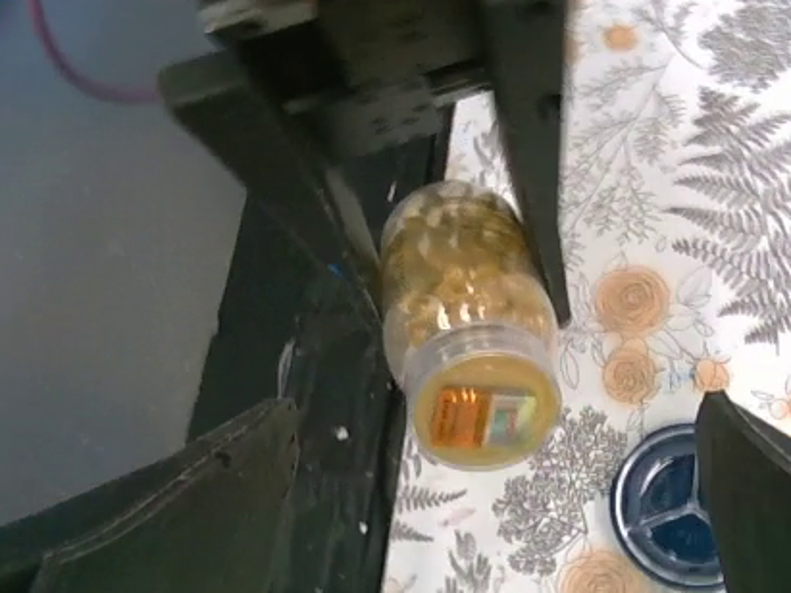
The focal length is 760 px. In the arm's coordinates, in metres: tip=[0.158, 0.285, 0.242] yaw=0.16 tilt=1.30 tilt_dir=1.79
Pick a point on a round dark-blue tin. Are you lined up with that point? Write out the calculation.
Round dark-blue tin: at (661, 520)
Spot straight below the gripper: (611, 553)
Offset right in the picture ≈ 0.024 m
Offset up in the picture ≈ 0.012 m
Picture right, in the arm's axes = (cos(yaw), sin(yaw)) = (cos(0.16), sin(0.16)) = (0.987, 0.159)
Picture up, in the arm's axes = (-sin(yaw), cos(yaw)) = (-0.159, 0.987)
Move = offset right × picture right + offset up × picture up = 0.024 × (0.987, 0.159) + 0.012 × (-0.159, 0.987) = (0.022, 0.016) m
New position = tip + move = (0.158, 0.285) + (0.022, 0.016) = (0.180, 0.301) m
Distance to move = √(0.022² + 0.016²) = 0.027 m
Lined up (within 0.02 m)? 0.027 ≥ 0.02, so no
